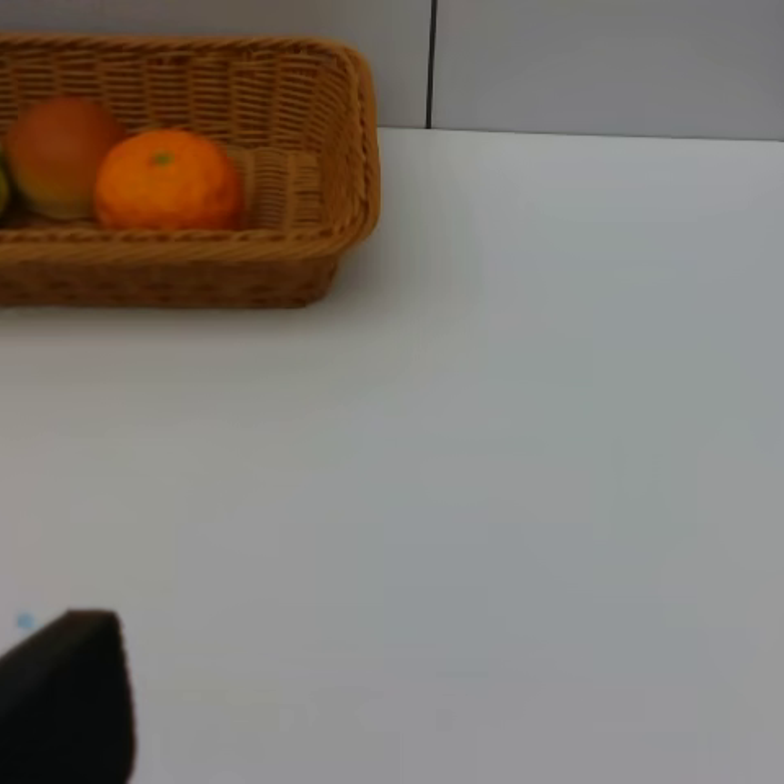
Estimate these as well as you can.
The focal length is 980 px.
narrower than 7 cm, the red-orange fruit? Write 1 for yes and 0 for no. Answer: 1
Please tell me whether the light tan basket or the orange is farther from the camera. Answer: light tan basket
